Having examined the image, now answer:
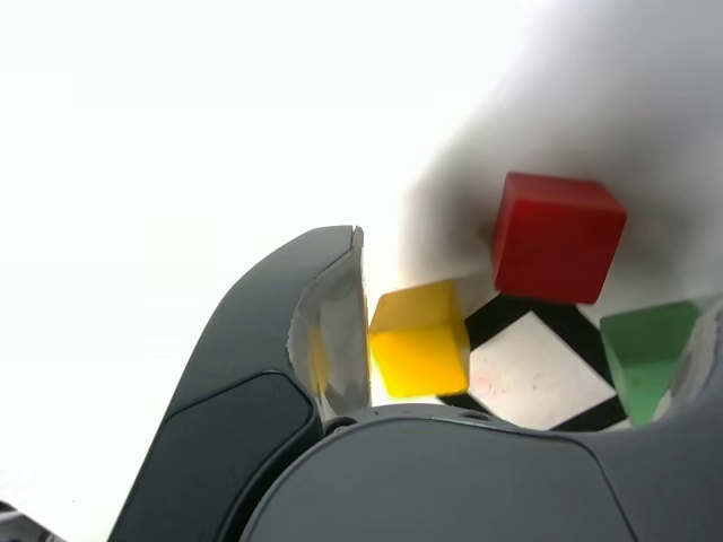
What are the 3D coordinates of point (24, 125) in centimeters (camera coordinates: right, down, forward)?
(-18.4, -8.1, 24.1)

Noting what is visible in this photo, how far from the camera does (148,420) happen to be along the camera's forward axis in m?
0.34

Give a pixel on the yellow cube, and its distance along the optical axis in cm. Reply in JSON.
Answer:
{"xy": [419, 339], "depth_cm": 20.0}

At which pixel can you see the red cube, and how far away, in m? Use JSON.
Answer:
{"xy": [559, 236], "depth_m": 0.165}

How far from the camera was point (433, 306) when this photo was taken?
20.9 centimetres

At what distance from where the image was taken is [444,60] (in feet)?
0.60

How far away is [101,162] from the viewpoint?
0.24 meters

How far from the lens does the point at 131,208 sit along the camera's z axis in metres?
0.25

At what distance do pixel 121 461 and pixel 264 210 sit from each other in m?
0.29

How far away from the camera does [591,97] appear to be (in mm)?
176

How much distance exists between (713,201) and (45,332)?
40.8cm

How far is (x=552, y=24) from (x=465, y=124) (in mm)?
48

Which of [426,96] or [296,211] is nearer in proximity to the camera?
[426,96]

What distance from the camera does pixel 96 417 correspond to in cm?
35.5

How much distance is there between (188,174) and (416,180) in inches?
4.74

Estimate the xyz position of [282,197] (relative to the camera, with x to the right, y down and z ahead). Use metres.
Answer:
(-0.039, -0.038, 0.227)

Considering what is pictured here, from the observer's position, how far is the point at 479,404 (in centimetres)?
26.2

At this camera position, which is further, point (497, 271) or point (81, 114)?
point (81, 114)

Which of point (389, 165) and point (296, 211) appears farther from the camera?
point (296, 211)

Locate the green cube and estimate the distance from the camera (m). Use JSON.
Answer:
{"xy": [650, 355], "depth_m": 0.190}
